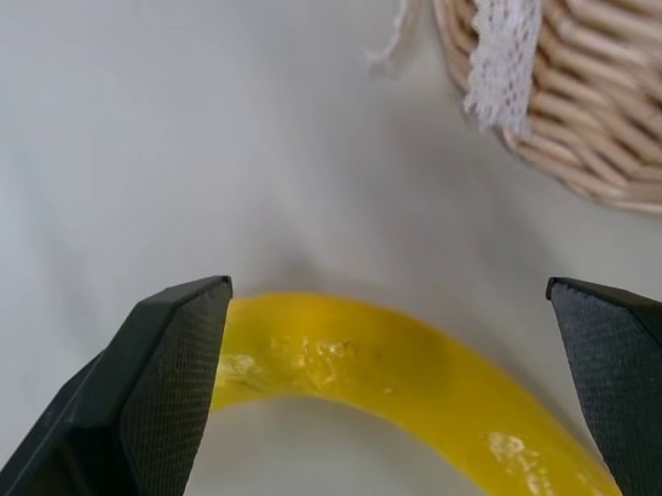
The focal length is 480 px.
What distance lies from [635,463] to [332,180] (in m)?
0.123

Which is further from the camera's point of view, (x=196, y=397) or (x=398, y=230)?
(x=398, y=230)

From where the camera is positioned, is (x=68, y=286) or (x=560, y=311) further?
(x=68, y=286)

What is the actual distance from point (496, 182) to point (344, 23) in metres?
0.089

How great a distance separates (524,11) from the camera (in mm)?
120

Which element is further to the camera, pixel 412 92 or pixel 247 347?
pixel 412 92

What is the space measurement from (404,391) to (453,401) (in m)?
0.013

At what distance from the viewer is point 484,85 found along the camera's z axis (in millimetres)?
150

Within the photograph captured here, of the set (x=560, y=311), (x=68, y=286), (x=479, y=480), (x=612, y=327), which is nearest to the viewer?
(x=612, y=327)

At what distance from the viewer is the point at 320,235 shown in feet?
0.528

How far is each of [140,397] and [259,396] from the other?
7.2 cm

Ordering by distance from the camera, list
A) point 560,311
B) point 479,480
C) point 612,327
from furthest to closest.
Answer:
point 479,480 > point 560,311 > point 612,327

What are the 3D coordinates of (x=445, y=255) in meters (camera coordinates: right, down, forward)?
(0.038, 0.003, 0.158)

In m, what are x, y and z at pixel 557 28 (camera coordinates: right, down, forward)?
(0.057, -0.056, 0.118)

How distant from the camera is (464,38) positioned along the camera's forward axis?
6.00 inches

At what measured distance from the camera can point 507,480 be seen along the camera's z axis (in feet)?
0.389

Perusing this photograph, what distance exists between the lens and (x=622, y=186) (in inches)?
5.90

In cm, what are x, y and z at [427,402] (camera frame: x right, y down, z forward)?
(2.5, 4.0, 12.1)

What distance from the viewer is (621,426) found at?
0.242 feet

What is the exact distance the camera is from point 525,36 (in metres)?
0.126

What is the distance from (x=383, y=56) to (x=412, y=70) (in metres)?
0.013

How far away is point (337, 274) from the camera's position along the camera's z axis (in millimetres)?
156

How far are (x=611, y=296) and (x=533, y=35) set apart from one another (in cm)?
7.8
